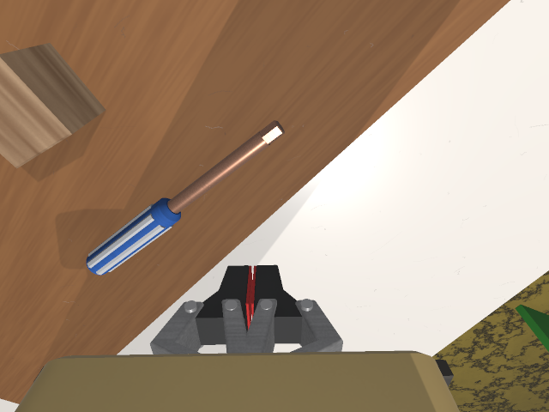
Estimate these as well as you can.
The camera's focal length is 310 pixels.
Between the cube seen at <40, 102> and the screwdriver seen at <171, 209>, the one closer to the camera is the cube.
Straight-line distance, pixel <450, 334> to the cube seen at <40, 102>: 33 centimeters.
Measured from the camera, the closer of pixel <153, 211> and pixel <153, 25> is pixel <153, 25>.
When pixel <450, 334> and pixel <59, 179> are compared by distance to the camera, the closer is pixel <59, 179>.
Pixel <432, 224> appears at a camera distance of 21 centimeters.
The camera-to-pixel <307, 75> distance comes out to 15 centimeters.
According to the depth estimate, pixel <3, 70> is 12 centimeters from the camera.
